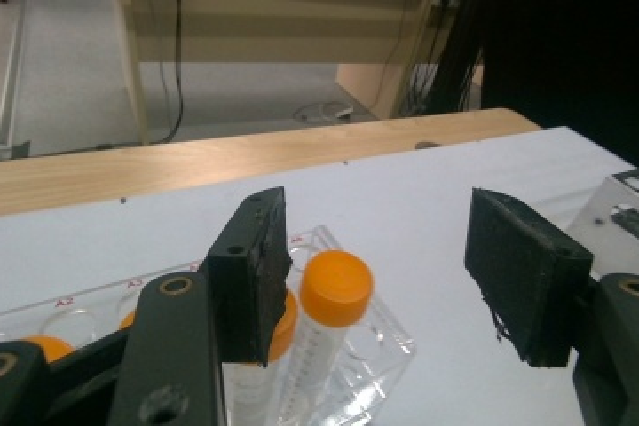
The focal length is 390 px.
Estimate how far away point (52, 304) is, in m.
0.210
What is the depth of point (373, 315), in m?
0.163
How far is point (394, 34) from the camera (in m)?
1.635
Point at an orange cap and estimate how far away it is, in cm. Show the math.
Pixel: (338, 279)
Endpoints: (324, 324), (347, 253)
Span in pixels = √((347 - 324)² + (324 - 253)²) = 75 px
True span ≈ 2.2 cm
Distance from the camera = focal length · true span / span in pixels = 390 · 2.2 / 75 = 11.4 cm
